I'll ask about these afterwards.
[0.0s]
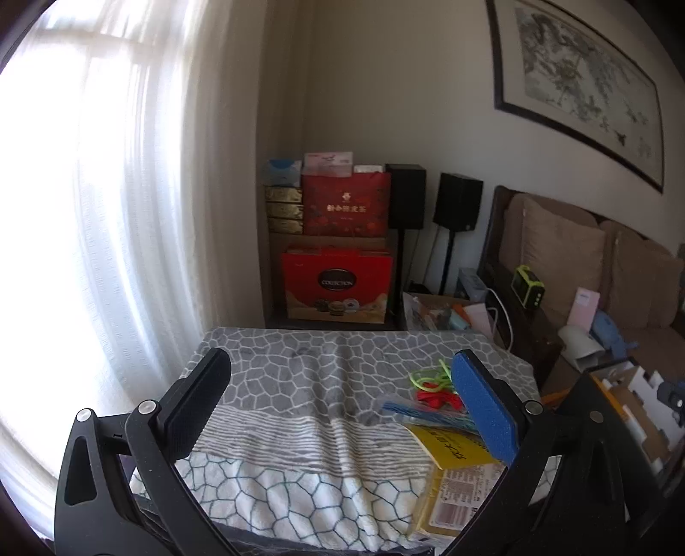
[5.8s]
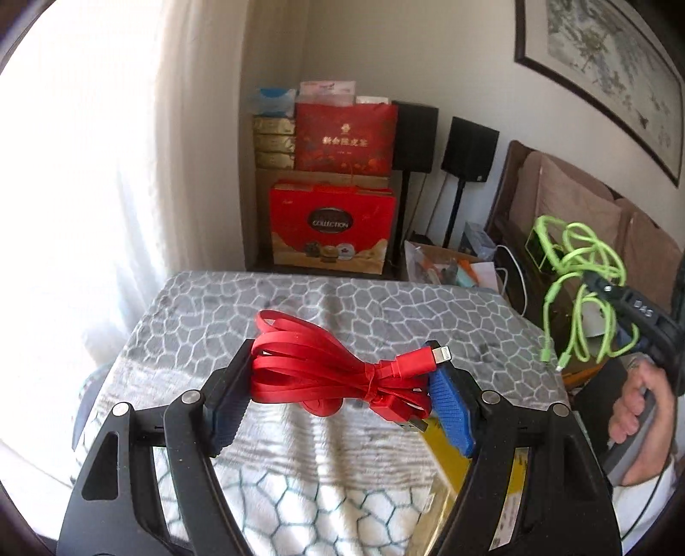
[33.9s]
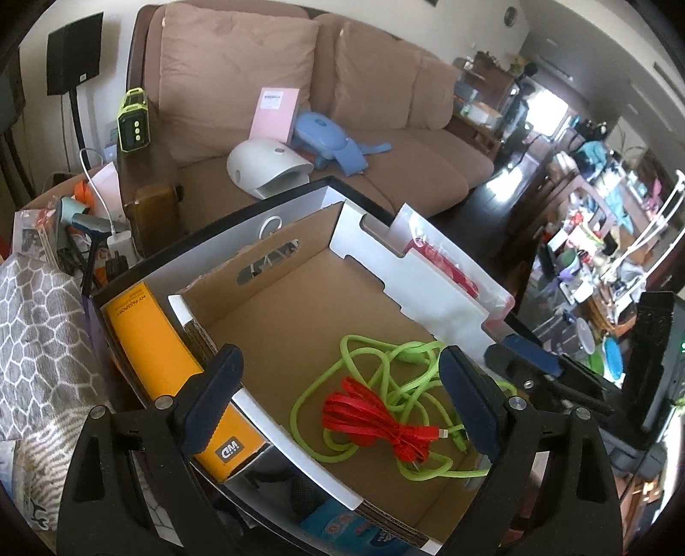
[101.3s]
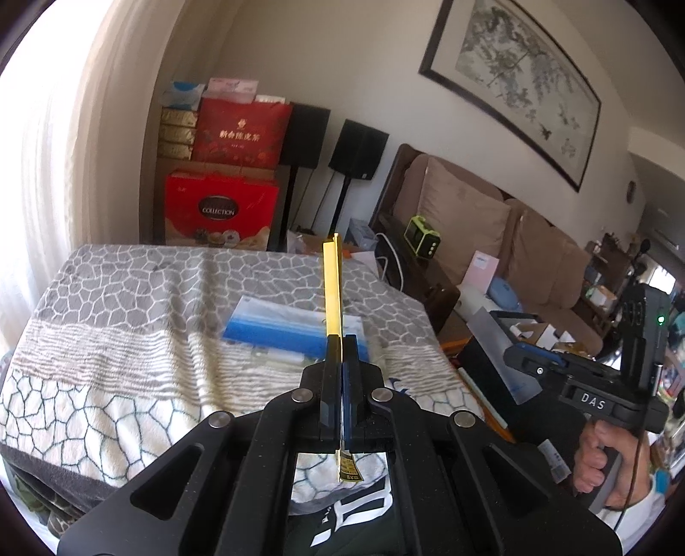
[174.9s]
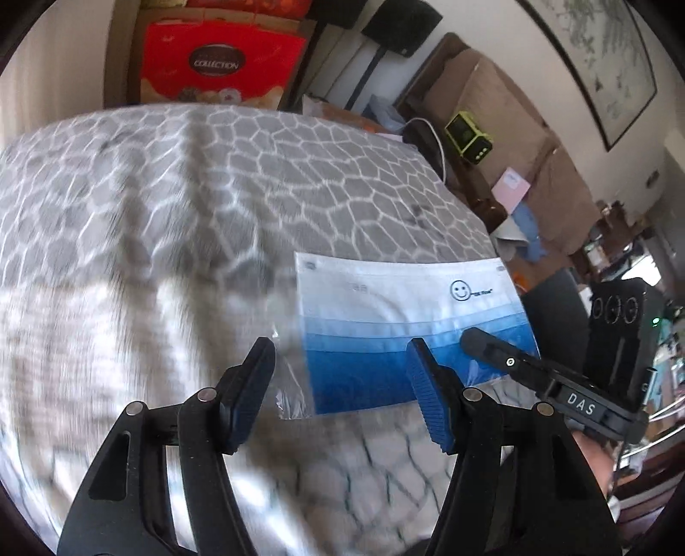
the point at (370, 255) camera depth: 18.8 centimetres.
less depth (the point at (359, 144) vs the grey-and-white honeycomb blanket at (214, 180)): The grey-and-white honeycomb blanket at (214, 180).
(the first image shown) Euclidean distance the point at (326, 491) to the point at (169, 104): 62.3 centimetres.
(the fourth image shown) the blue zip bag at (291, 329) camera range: 30.8 centimetres.
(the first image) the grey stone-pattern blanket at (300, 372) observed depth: 41.5 centimetres.
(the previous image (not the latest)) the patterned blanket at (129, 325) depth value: 23.5 centimetres.
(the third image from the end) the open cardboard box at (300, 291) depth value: 24.8 centimetres.
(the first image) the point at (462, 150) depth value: 101.4 centimetres.
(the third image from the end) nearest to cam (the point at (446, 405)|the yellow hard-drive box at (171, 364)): The yellow hard-drive box at (171, 364).
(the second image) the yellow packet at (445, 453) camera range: 13.5 centimetres.
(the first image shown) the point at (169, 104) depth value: 32.2 centimetres.
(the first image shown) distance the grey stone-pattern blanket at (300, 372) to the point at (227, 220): 38.9 centimetres.
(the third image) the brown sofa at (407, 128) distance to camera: 124.0 centimetres.
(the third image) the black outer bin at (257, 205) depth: 23.4 centimetres.
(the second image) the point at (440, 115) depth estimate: 87.7 centimetres.
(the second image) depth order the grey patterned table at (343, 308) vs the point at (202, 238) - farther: The point at (202, 238).
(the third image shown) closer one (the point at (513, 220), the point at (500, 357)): The point at (500, 357).
